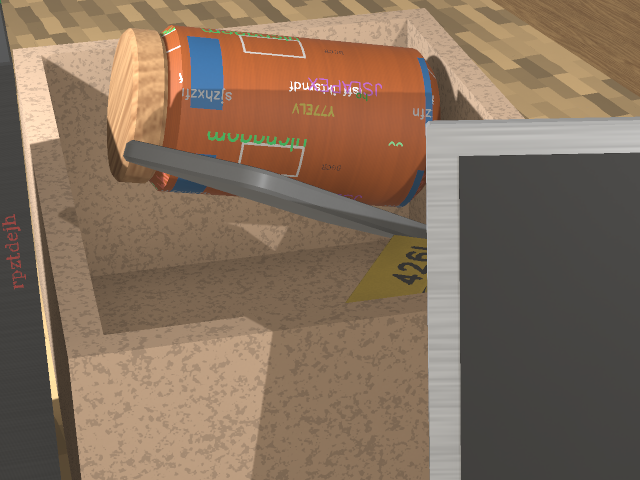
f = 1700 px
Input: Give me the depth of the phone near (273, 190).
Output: Approx. 61.3 cm.
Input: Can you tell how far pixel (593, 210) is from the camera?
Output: Approx. 47.8 cm.
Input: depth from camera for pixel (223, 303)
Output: Approx. 81.0 cm.
